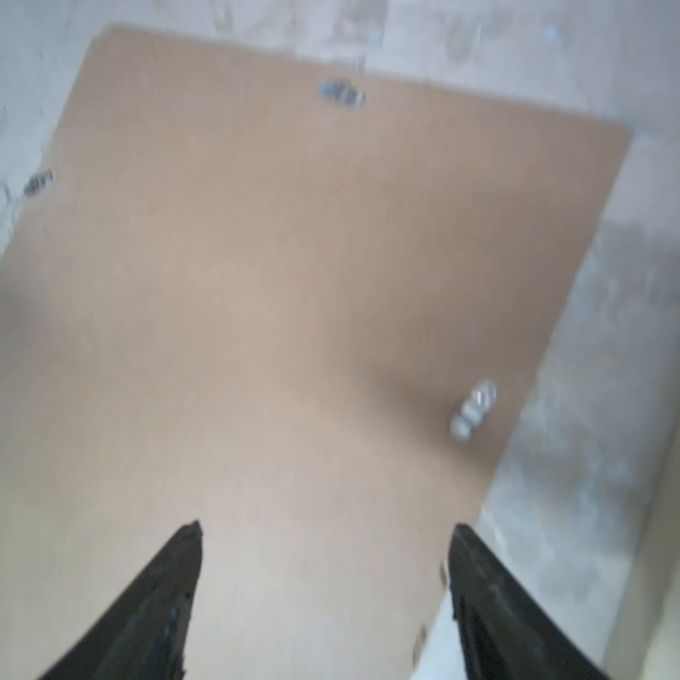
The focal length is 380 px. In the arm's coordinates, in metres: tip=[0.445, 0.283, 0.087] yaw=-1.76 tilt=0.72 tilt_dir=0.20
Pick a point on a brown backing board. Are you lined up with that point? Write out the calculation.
Brown backing board: at (279, 263)
Spot straight below the gripper: (370, 498)
Error right in the picture ≈ -0.041 m
Error up in the picture ≈ 0.099 m
Picture right, in the arm's axes = (cos(yaw), sin(yaw)) = (cos(-1.76), sin(-1.76)) = (-0.188, -0.982)
Picture up, in the arm's axes = (-sin(yaw), cos(yaw)) = (0.982, -0.188)
Move = error right × picture right + error up × picture up = -0.041 × (-0.188, -0.982) + 0.099 × (0.982, -0.188) = (0.105, 0.022) m
Target = tip + move = (0.445, 0.283) + (0.105, 0.022) = (0.550, 0.305) m
Distance to move = √(0.105² + 0.022²) = 0.107 m
Lined up (within 0.02 m)? 0.107 ≥ 0.02, so no
